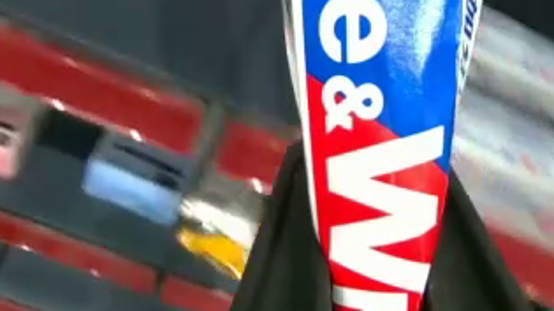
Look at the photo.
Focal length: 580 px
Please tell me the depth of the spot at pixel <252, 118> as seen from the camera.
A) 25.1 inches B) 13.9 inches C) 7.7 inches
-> B
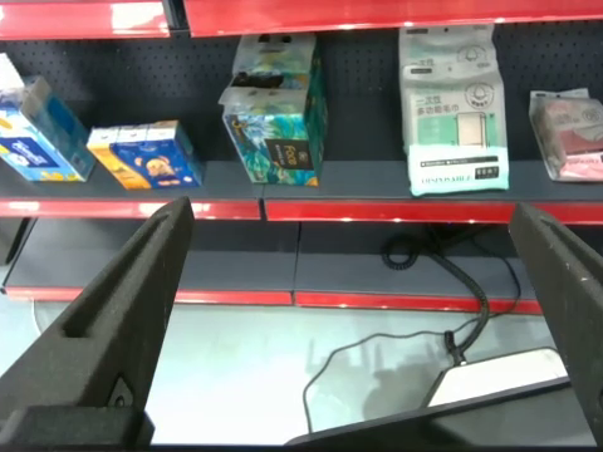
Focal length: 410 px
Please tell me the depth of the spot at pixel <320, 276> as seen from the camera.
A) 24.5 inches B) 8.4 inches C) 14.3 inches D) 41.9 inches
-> D
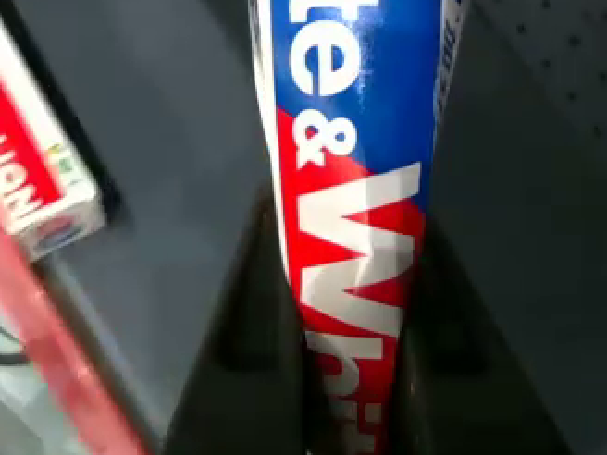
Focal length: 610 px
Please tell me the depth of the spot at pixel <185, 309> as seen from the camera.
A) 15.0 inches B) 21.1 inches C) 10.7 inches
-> C
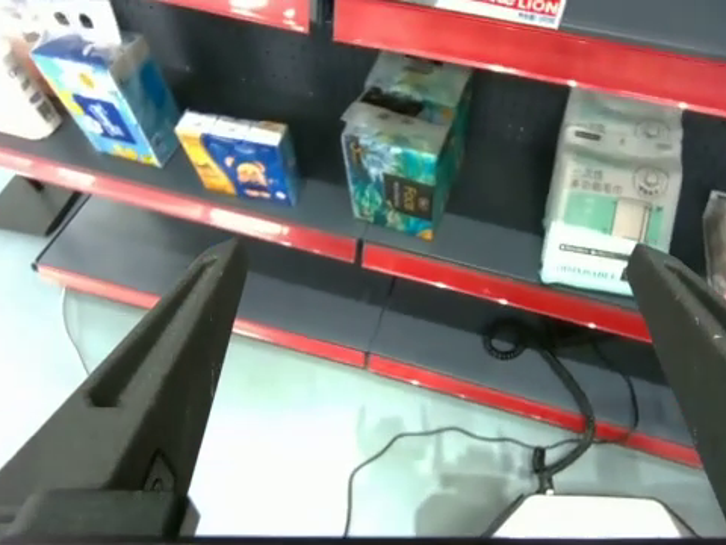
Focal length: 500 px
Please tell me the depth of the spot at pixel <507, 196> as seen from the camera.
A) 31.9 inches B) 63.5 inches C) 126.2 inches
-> A
